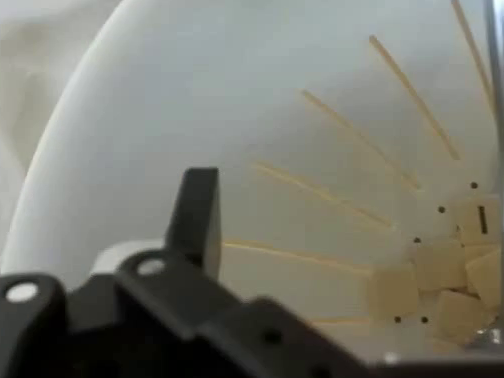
Relative to the camera, the blank tile located at column 439, row 254 sits at a depth of 285 millimetres.
Side to side, the width of the blank tile located at column 439, row 254 is about 19 millimetres.
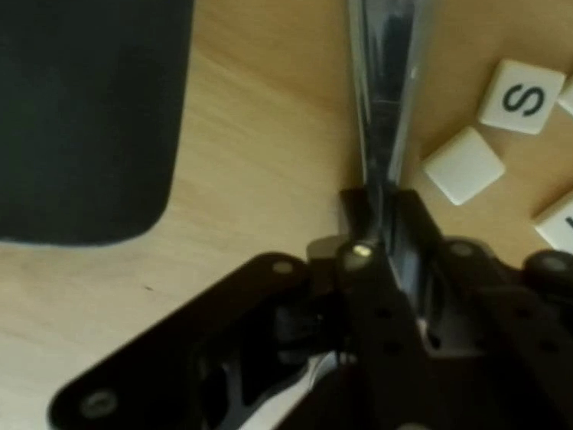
Relative to the camera, the blank tile located at column 463, row 167 sits at a depth of 164 millimetres.
